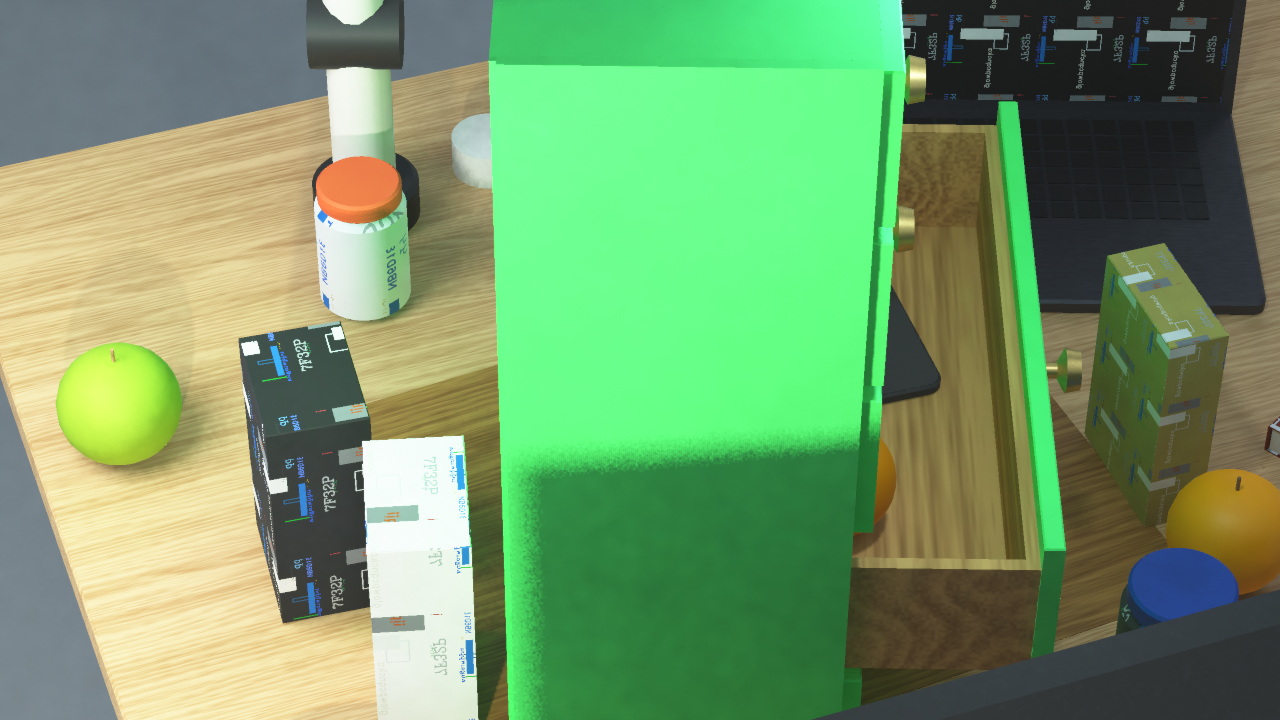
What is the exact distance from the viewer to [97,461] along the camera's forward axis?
7.304 ft

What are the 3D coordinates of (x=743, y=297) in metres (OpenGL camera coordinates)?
(0.053, 0.032, -1.754)

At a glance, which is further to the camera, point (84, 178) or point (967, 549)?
point (84, 178)

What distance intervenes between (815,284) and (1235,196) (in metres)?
0.77

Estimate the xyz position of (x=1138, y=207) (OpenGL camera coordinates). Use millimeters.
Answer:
(353, 108, -2427)

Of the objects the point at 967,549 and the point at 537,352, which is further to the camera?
the point at 967,549

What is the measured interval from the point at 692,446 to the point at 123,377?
52.2 cm

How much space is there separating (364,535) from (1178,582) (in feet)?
1.62

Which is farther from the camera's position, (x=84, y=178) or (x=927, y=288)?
(x=84, y=178)

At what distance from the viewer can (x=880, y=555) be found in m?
2.02

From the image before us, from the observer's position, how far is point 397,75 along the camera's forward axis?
13.432 ft

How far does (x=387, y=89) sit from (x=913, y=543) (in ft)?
1.80

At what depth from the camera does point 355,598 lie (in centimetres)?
214.3

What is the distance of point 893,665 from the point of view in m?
1.96

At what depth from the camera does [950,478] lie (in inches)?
81.47

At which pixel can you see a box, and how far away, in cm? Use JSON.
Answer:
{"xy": [420, 578], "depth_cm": 196.9}

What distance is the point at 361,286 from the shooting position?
232.4 centimetres

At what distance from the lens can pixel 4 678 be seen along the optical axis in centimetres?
337.3
